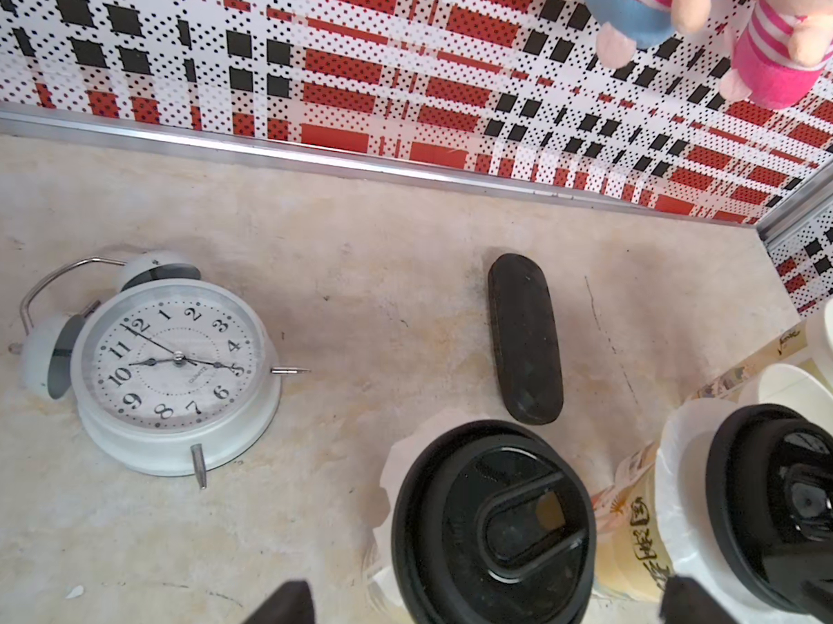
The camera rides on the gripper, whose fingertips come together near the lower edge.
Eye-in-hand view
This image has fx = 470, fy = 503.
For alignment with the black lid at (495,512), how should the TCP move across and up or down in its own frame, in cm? right by 0.4 centimeters, down by 4.9 centimeters
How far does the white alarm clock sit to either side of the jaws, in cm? left by 20.0 centimeters
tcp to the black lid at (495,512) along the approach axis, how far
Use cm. approx. 7.0 centimeters
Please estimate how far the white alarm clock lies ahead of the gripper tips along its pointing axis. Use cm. approx. 19.1 centimeters
